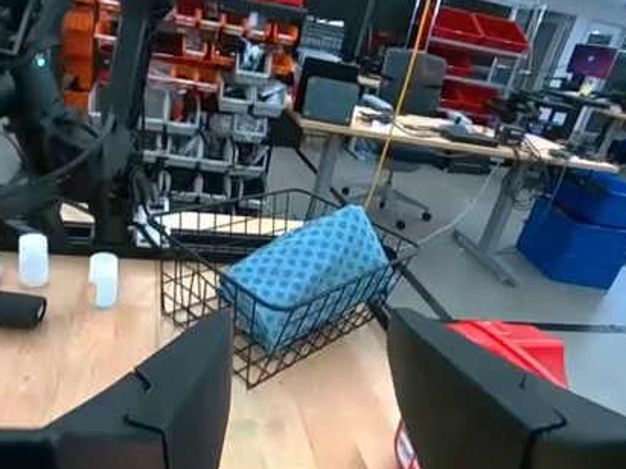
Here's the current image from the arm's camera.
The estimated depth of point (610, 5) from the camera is 520 cm.
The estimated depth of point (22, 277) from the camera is 58 cm.
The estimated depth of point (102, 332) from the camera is 53 cm.
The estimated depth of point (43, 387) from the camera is 44 cm.
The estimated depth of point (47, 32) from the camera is 42 cm.
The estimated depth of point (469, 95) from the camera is 484 cm.
